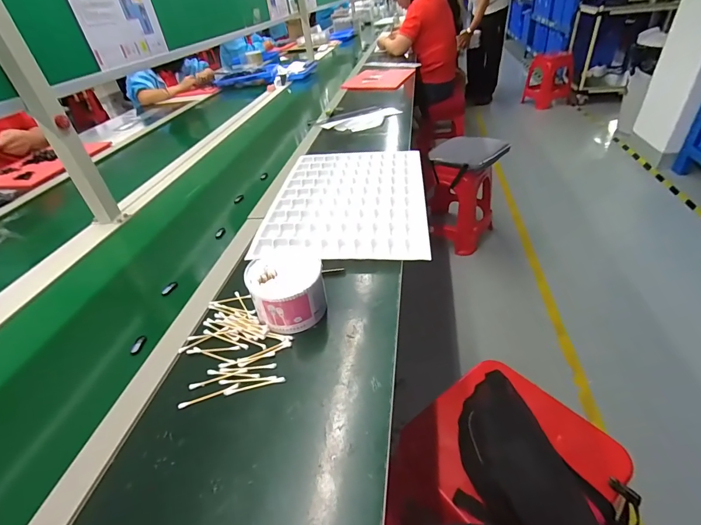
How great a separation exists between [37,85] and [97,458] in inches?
26.71

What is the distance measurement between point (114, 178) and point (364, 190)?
185.4 centimetres

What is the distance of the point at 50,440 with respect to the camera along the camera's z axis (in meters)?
0.81

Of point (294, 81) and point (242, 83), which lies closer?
point (294, 81)

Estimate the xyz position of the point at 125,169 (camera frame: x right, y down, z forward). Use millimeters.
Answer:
(-1295, -537, 2091)

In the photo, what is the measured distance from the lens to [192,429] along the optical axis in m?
0.42

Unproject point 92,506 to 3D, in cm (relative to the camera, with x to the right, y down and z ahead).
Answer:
(-26.0, 24.5, 36.5)

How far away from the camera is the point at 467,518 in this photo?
55.7 cm

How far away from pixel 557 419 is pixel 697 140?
231.5 centimetres

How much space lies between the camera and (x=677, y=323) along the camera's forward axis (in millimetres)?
1641

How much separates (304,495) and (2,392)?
0.68 m

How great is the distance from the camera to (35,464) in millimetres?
775

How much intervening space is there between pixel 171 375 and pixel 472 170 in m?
1.49

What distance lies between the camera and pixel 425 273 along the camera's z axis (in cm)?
145.6

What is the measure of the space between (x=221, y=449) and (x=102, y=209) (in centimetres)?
69.0

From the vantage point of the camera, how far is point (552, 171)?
234.3 centimetres

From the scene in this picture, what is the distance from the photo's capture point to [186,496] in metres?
0.36

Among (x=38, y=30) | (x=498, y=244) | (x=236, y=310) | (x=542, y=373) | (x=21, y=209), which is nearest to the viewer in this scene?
(x=236, y=310)

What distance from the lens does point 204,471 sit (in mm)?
379

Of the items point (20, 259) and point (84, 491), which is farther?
point (20, 259)

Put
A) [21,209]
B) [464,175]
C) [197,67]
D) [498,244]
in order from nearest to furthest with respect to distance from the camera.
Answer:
[21,209], [464,175], [498,244], [197,67]

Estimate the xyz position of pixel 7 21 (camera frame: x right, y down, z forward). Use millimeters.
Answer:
(-585, -411, 618)

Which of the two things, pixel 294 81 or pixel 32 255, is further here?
pixel 294 81
